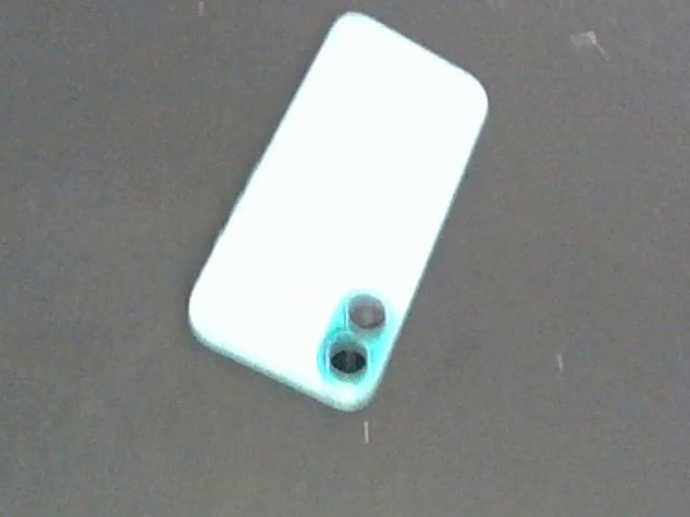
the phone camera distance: 25.7 cm
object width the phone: 7.2 cm
